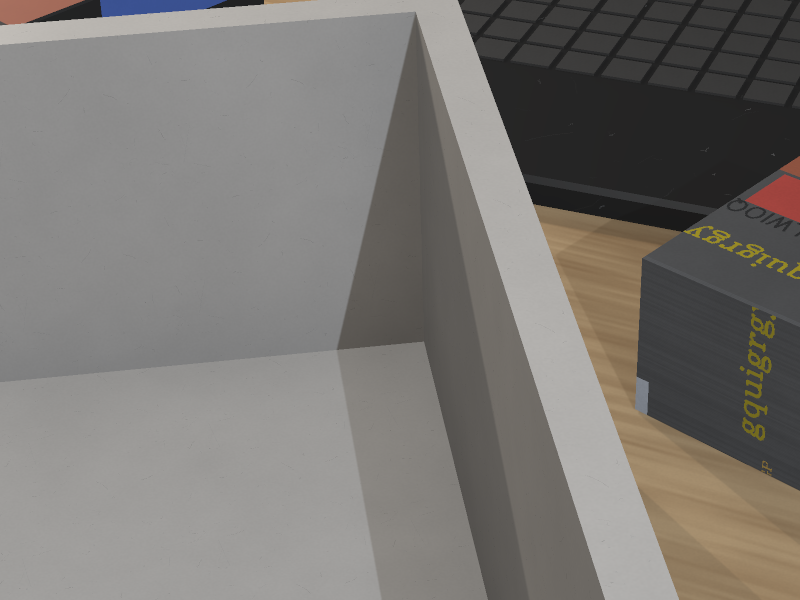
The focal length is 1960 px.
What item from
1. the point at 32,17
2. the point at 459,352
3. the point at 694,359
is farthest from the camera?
the point at 32,17

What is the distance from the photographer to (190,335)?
24.60 inches

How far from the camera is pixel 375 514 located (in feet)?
1.85

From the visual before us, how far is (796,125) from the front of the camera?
0.73 m

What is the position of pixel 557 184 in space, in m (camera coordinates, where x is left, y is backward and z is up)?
(-0.057, -0.705, 0.042)

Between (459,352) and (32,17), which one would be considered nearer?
(459,352)

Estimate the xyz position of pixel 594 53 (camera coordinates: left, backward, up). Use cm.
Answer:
(-7.8, -79.0, 9.9)

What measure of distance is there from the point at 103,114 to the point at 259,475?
0.12 meters

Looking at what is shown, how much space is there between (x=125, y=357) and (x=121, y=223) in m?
0.05

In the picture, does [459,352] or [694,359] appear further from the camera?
[694,359]

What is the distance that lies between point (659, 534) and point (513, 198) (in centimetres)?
12.8

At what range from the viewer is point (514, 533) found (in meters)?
0.47

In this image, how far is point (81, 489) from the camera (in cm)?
57.8

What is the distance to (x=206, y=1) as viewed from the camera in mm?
732

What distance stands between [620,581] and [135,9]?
1.325ft

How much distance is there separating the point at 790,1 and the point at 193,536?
1.301 feet

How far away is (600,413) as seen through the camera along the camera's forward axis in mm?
407

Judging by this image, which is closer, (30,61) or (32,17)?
(30,61)

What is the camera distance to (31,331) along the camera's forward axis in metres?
0.62

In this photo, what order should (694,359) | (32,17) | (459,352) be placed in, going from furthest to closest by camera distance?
(32,17) → (694,359) → (459,352)

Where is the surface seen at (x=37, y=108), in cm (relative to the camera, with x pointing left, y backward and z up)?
(10.6, -57.5, 5.6)

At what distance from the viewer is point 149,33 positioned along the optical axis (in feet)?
1.86
